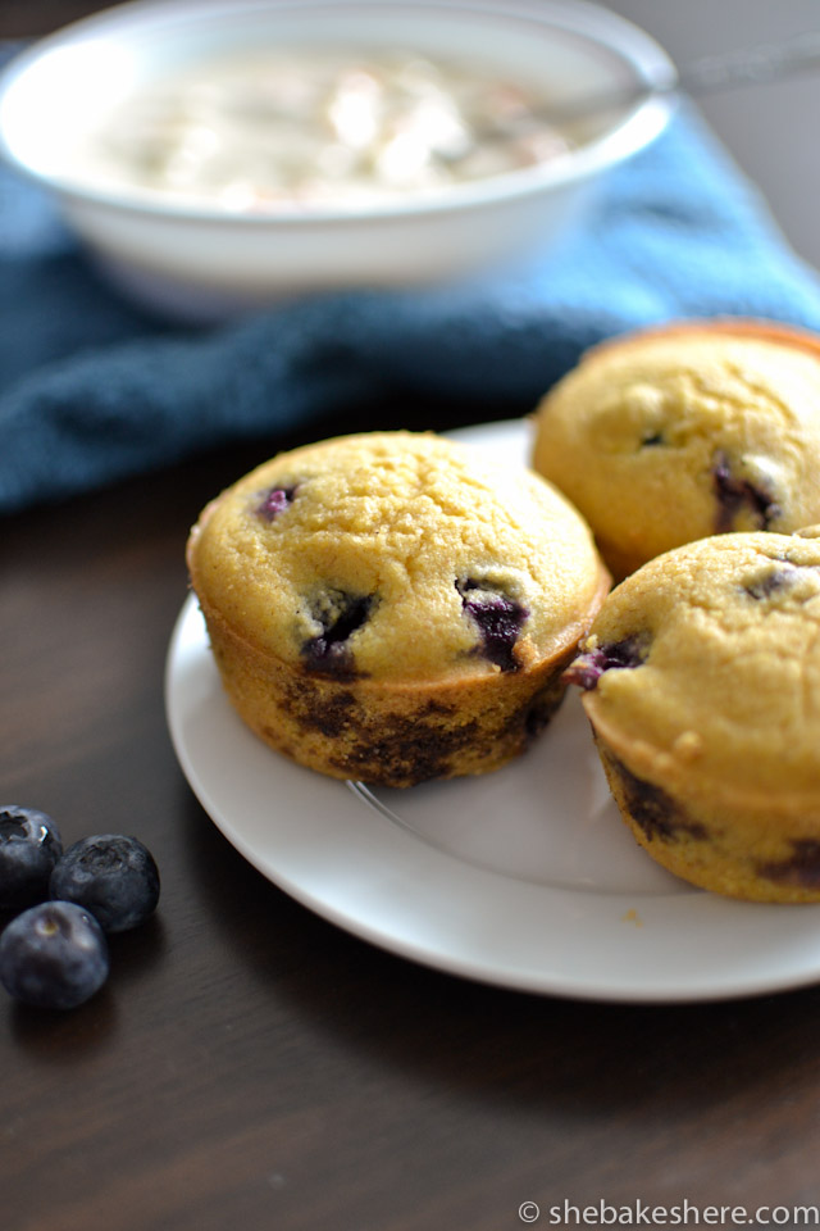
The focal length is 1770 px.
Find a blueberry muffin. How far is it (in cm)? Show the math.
Location: (395, 605)
Edge pixels: (191, 578), (591, 621)
Size in the image = sqrt((591 - 191)^2 + (621 - 578)^2) = 402 px
Physical size: about 6.5 cm
Distance from the camera = focal length * physical size / size in the image = 1770 * 6.5 / 402 = 28.6 cm
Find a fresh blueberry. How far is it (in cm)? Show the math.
Location: (109, 880)
Edge pixels: (58, 859), (158, 900)
Size in the image = sqrt((158 - 58)^2 + (900 - 859)^2) = 108 px
Physical size: about 1.7 cm
Distance from the camera = focal length * physical size / size in the image = 1770 * 1.7 / 108 = 27.9 cm
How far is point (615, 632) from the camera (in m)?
0.28
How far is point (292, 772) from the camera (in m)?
0.29
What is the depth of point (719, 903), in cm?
26.6
